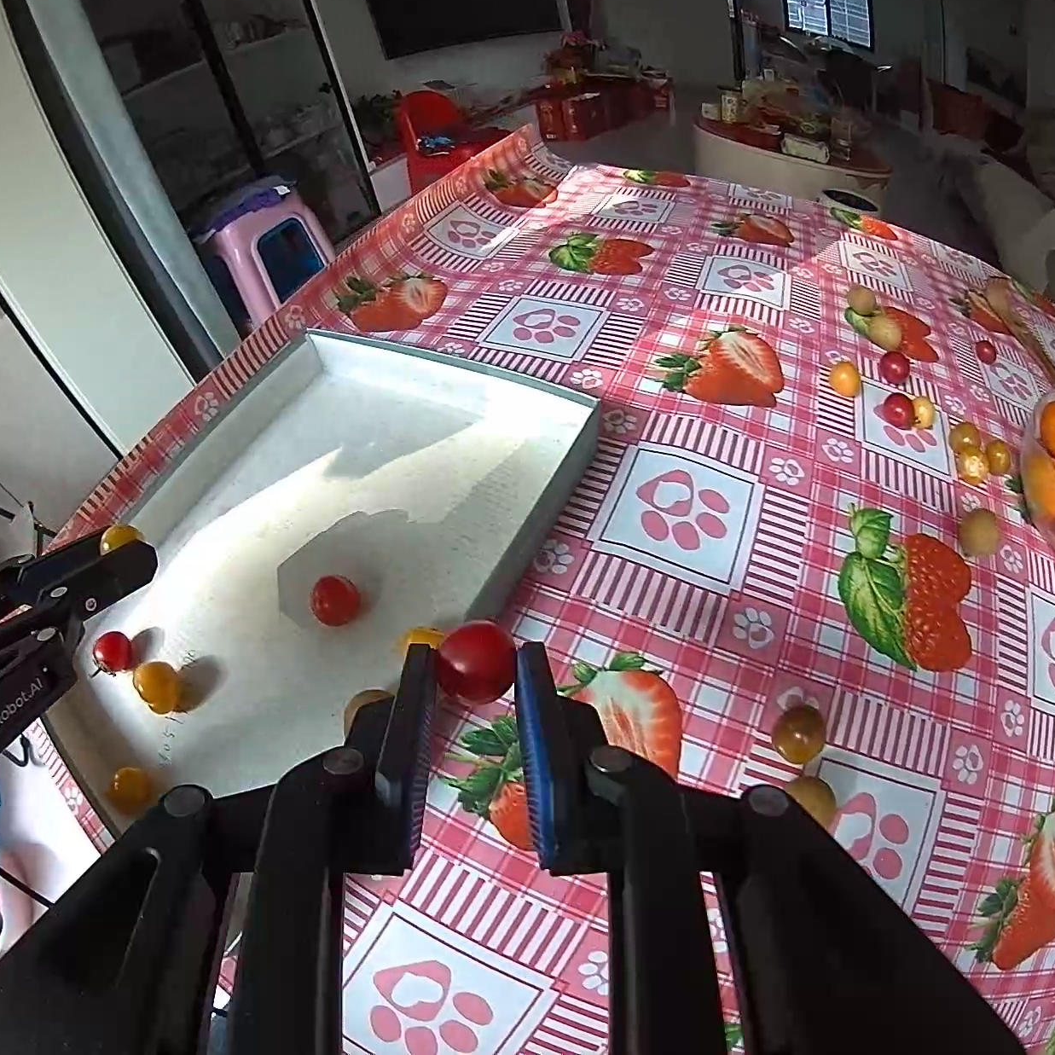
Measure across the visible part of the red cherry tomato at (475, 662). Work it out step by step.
Real size ≈ 2.0 cm
Opposite edges: (475, 622), (475, 704)
Size in pixels = 704 − 622 = 82 px
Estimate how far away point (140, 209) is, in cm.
85.4
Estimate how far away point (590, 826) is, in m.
0.067
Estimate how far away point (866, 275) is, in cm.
32.8
